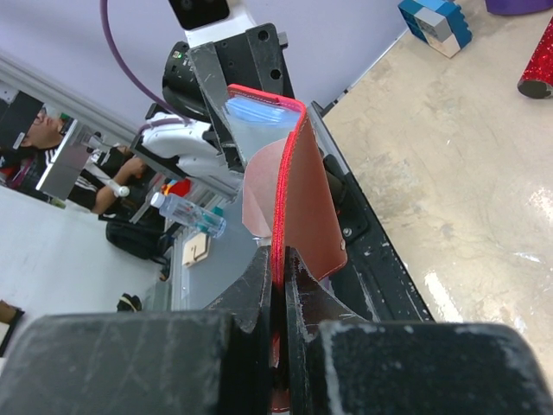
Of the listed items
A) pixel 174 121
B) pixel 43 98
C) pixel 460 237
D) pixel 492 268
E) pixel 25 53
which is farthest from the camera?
pixel 43 98

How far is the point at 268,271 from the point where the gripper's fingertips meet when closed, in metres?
0.039

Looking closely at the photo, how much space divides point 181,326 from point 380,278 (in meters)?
0.458

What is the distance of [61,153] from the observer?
3.566 feet

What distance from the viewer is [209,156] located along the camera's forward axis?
539 mm

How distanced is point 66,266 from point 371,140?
101.87 inches

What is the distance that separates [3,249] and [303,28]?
2.538 m

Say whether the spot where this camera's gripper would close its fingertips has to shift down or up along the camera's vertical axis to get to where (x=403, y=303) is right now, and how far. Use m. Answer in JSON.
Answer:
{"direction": "down", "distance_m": 0.096}

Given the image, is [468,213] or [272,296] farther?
[468,213]

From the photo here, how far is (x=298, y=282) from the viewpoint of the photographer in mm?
100

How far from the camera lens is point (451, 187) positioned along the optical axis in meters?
0.442

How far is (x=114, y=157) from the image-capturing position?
1.608 m

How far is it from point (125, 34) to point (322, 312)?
69.5 centimetres

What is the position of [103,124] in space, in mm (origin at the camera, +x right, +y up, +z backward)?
(-372, 181, -696)

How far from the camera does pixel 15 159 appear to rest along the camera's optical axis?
272.0cm

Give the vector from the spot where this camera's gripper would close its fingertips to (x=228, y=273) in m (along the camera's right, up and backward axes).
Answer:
(-0.119, -0.116, -0.597)

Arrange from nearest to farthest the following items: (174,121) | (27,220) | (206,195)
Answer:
(174,121)
(206,195)
(27,220)

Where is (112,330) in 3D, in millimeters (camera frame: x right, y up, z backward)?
(-17, -11, -33)

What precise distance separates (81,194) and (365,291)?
1.523m

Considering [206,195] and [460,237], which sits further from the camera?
[206,195]

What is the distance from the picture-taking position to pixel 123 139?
726 millimetres

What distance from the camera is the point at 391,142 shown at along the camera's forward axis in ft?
1.820

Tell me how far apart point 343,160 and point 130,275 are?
2.617 metres

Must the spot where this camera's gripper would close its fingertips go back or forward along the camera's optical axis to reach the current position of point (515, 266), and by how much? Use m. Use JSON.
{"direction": "forward", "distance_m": 0.201}

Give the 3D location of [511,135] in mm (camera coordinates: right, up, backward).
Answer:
(278, 94, -410)

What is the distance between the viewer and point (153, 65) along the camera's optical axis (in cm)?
64.9
